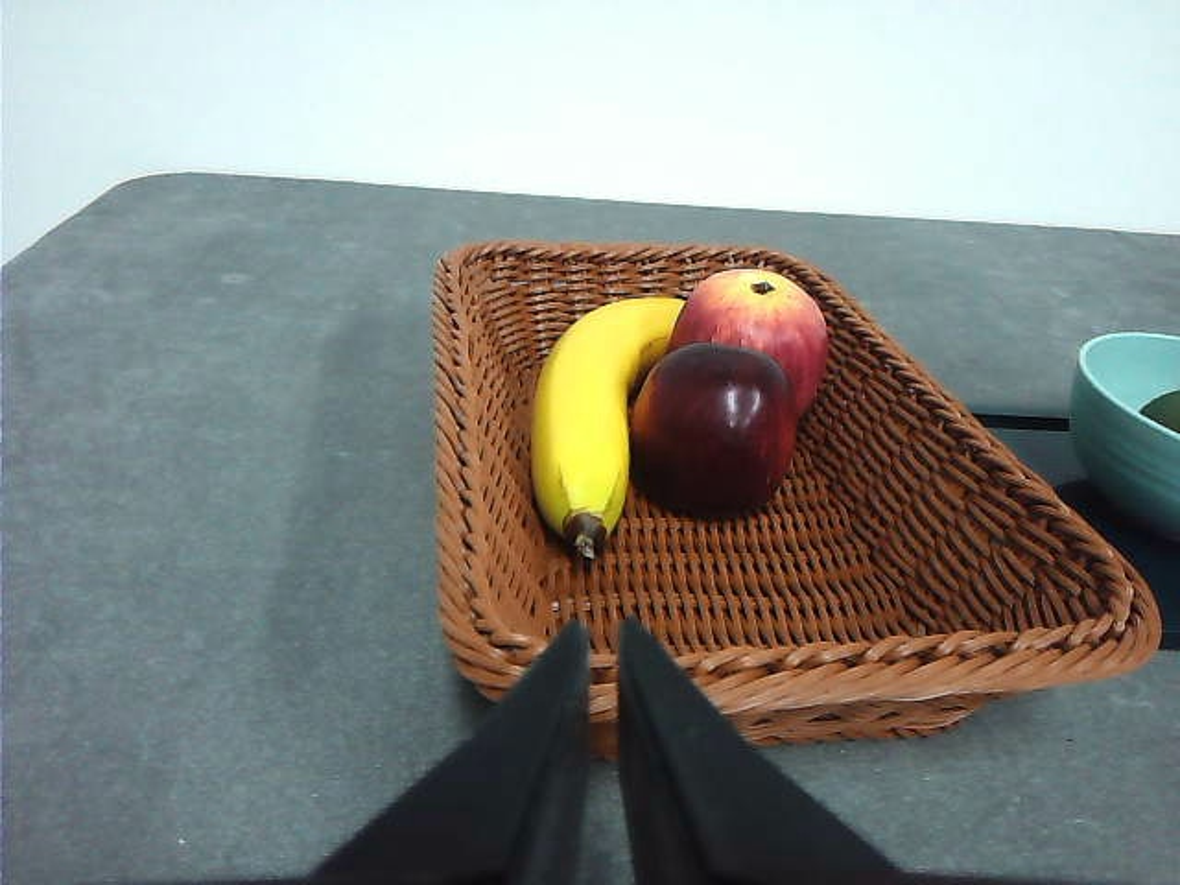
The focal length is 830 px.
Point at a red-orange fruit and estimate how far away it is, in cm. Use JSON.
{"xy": [755, 325], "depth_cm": 34.2}
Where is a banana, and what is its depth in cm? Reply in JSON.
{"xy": [594, 410], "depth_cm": 31.8}
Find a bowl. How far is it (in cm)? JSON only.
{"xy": [1127, 428], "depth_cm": 33.3}
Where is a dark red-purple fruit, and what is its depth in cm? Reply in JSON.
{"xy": [712, 424], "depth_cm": 30.3}
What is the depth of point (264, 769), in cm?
23.2
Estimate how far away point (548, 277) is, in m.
0.418
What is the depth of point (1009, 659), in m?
0.210
